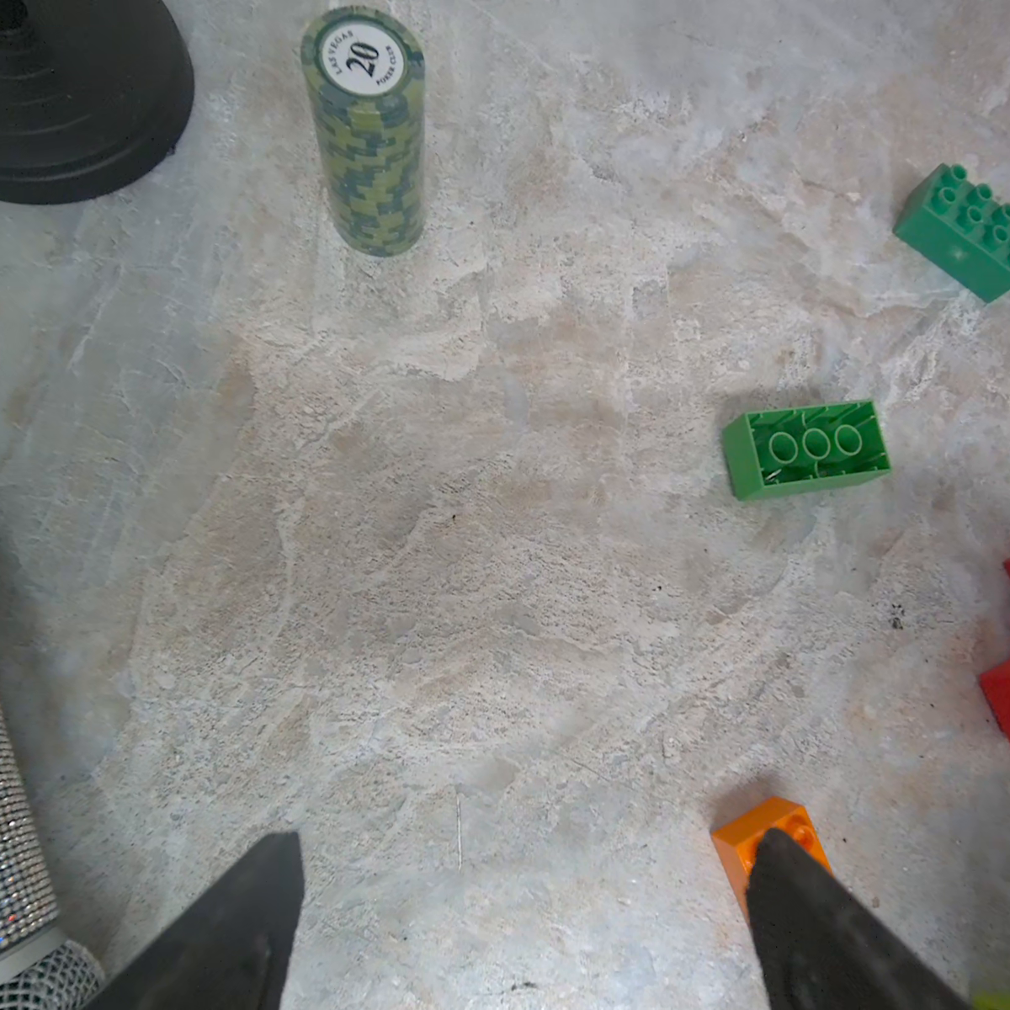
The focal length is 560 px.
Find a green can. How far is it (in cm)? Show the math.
Position in the image: (359, 47)
Edges: (318, 140), (422, 120)
Size in pixels = sqrt((422 - 318)**2 + (140 - 120)**2) = 106 px
Physical size ~ 3.6 cm
Depth = focal length * physical size / size in pixels = 560 * 3.6 / 106 = 19.0 cm
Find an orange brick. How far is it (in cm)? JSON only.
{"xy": [730, 843], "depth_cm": 20.3}
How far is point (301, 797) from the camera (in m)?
0.194
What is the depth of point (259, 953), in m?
0.079
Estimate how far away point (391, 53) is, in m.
0.186
